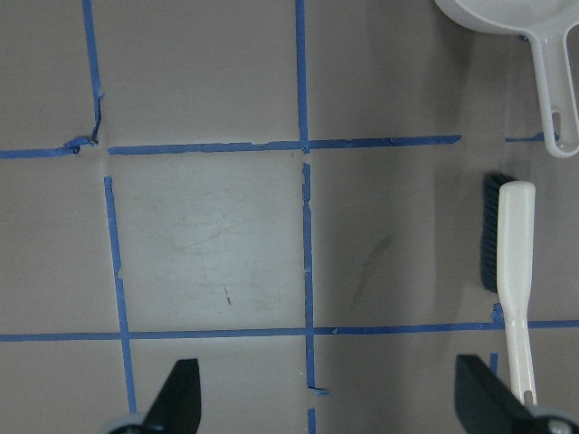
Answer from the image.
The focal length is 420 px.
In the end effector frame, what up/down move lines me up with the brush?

Up by 0.046 m.

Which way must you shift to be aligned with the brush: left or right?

Right.

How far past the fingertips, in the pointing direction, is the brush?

Approx. 0.300 m.

